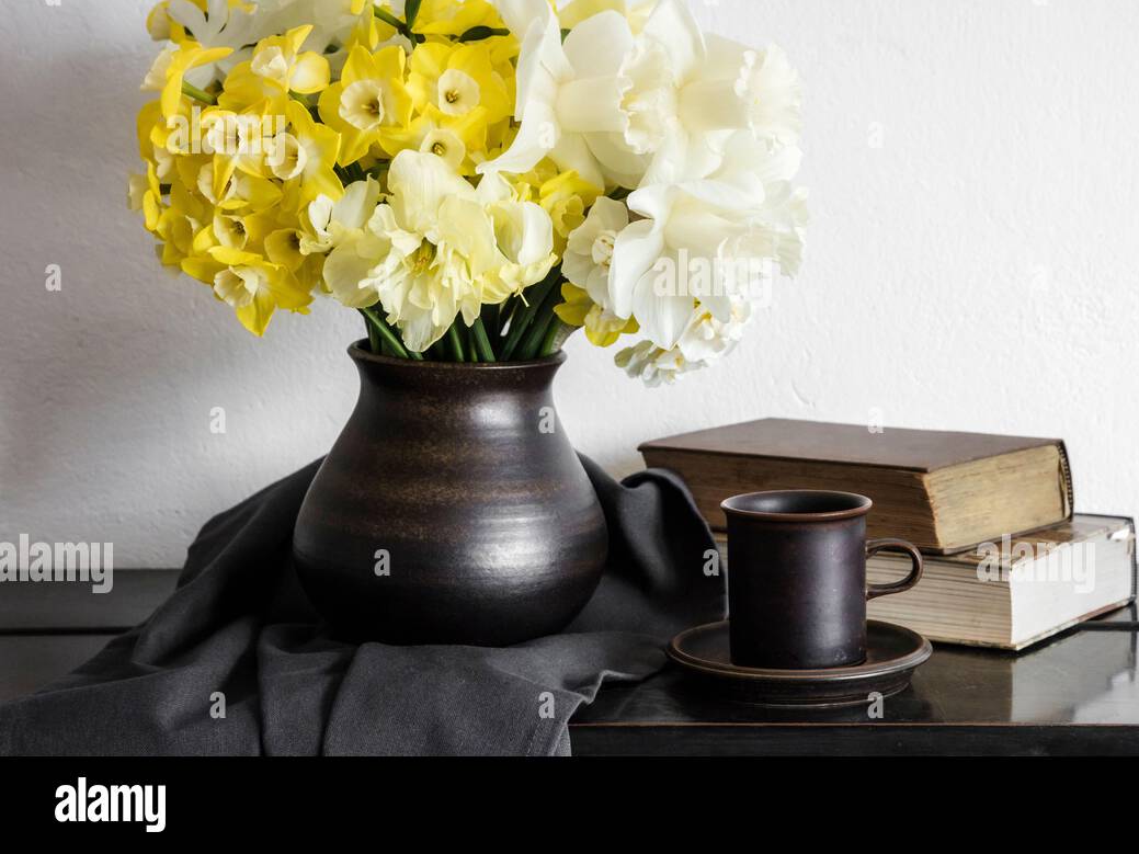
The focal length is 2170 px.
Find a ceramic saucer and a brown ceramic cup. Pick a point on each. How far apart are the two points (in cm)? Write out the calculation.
Ceramic saucer: pixel (801, 682), depth ≈ 110.8 cm
Brown ceramic cup: pixel (803, 578), depth ≈ 113.0 cm
Offset across the image ≈ 5.1 cm
Depth offset = 113.0 − 110.8 = 2.2 cm
Straight-line distance = √(offset across the image² + depth offset²) = √(5.1² + 2.2²) = 5.6 cm
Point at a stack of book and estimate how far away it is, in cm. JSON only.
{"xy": [942, 512], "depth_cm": 123.5}
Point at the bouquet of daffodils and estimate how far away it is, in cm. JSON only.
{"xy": [466, 148], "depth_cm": 113.0}
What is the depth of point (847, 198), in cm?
147.9
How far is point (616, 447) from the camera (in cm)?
149.9
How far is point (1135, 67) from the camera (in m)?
1.461
